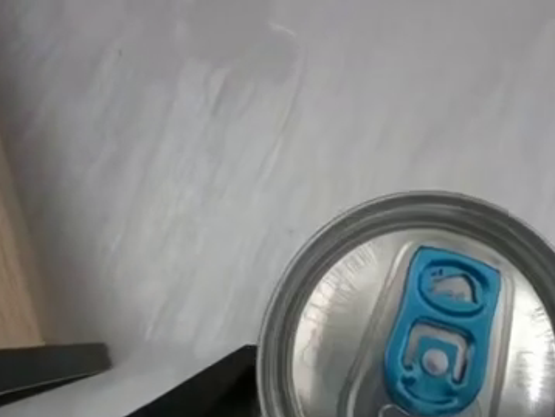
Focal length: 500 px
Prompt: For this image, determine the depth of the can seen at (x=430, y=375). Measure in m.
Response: About 0.075 meters

